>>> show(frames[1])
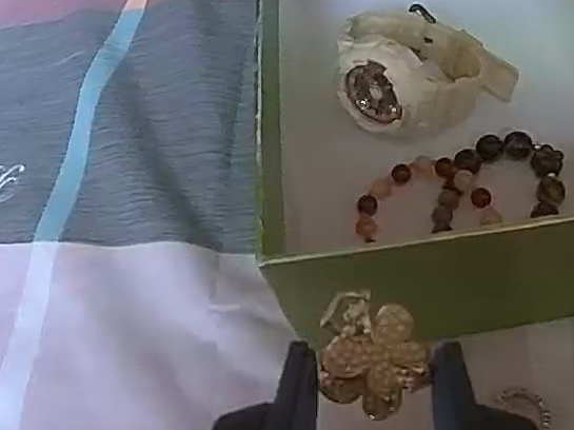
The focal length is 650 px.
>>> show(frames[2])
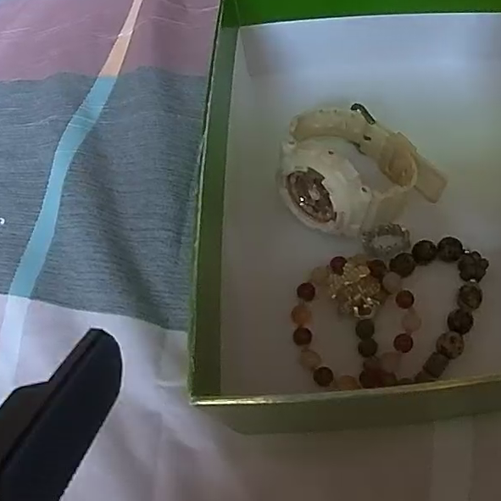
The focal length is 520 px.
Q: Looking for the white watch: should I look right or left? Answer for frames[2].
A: Right
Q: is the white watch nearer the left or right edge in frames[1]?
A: Right
